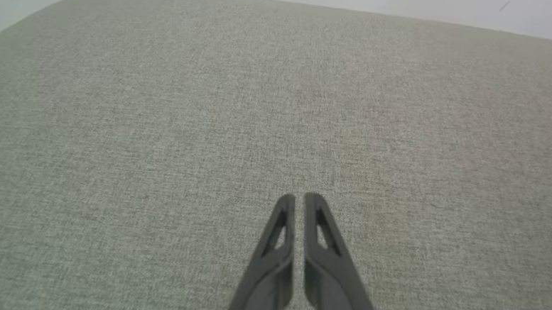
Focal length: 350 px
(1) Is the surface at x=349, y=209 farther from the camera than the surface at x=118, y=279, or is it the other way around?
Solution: the surface at x=349, y=209
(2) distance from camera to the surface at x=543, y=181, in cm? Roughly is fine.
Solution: roughly 18 cm
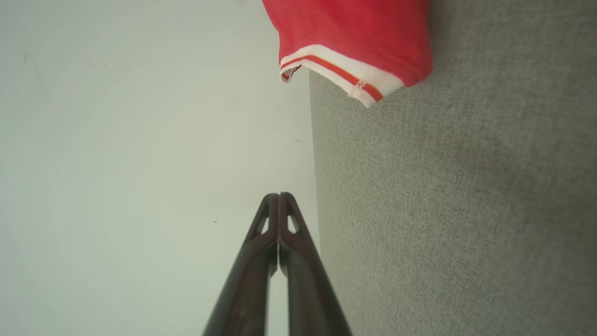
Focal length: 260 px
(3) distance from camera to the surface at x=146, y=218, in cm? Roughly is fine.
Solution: roughly 52 cm
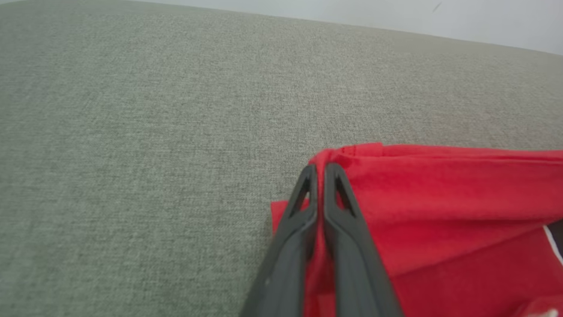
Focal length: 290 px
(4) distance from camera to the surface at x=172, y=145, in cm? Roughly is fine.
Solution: roughly 16 cm
